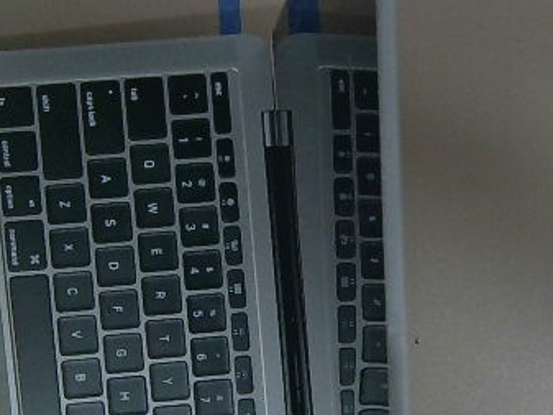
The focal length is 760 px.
Query: Report the depth value at the spot at pixel x=411, y=100. Measure in m. Digits only.
Result: 0.374
Query: Report the depth value at the spot at pixel x=494, y=230. Measure in m. Digits only.
Result: 0.382
Query: Report the depth value at the spot at pixel x=540, y=200. Measure in m. Digits only.
Result: 0.383
Query: Report the depth value at the spot at pixel x=488, y=38. Measure in m. Digits only.
Result: 0.375
Query: Report the depth value at the spot at pixel x=179, y=291. Measure in m. Digits only.
Result: 0.360
